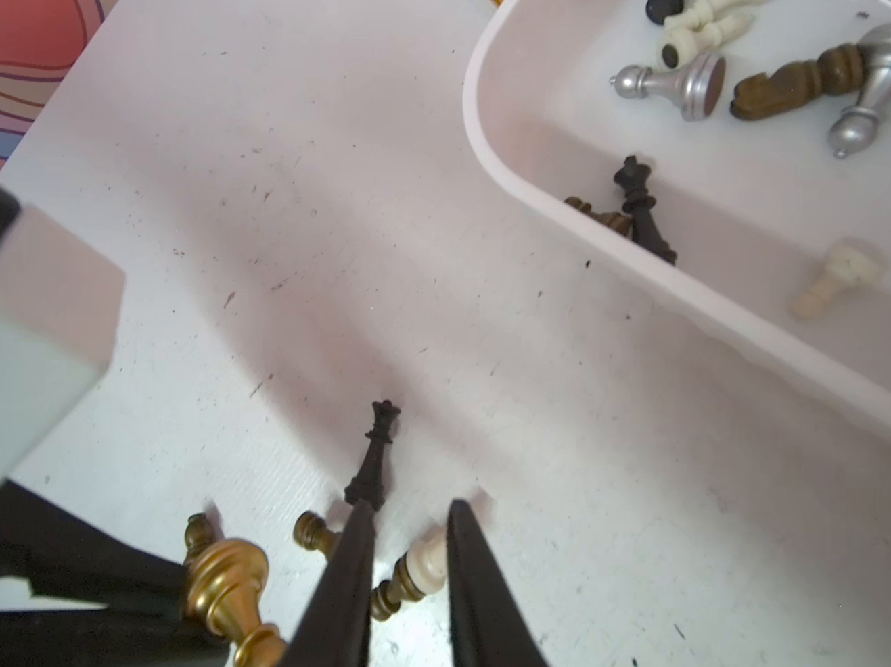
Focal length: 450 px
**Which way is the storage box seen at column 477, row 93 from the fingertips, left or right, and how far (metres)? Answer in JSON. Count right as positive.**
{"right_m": 0.023}

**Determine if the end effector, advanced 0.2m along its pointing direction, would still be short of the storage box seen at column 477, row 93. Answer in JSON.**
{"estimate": false}

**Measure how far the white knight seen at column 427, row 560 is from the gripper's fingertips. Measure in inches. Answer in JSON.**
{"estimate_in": 4.0}

